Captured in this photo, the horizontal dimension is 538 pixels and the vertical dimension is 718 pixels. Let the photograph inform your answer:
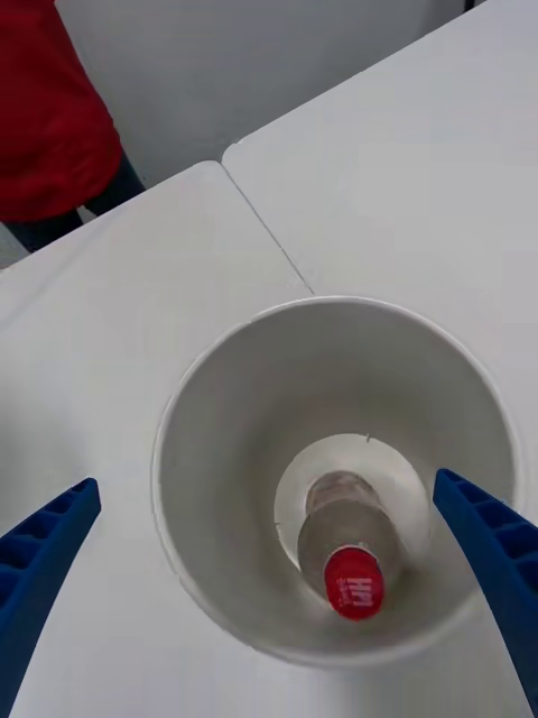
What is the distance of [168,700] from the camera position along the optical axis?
15.91 inches

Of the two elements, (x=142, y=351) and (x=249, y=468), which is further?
(x=142, y=351)

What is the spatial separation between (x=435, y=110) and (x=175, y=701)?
0.82m

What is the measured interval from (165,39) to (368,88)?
811mm

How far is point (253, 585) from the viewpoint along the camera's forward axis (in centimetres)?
30.0

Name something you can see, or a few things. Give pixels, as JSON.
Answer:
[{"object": "plastic bottle", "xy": [351, 549]}]

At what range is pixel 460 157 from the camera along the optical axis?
0.61m

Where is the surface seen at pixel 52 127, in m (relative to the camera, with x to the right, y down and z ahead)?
(-0.430, -0.477, 0.883)

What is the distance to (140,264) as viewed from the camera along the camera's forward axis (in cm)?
66.8

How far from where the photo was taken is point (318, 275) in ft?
1.90

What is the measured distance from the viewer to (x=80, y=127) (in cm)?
92.3

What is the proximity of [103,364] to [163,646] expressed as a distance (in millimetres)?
346

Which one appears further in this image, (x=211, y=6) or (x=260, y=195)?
(x=211, y=6)

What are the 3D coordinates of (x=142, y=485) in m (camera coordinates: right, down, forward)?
(-0.140, 0.142, 0.507)

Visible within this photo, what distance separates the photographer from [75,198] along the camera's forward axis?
1.02 metres

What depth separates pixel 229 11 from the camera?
4.054 feet

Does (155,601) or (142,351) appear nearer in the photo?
(155,601)

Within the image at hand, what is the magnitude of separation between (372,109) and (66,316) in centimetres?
58.5
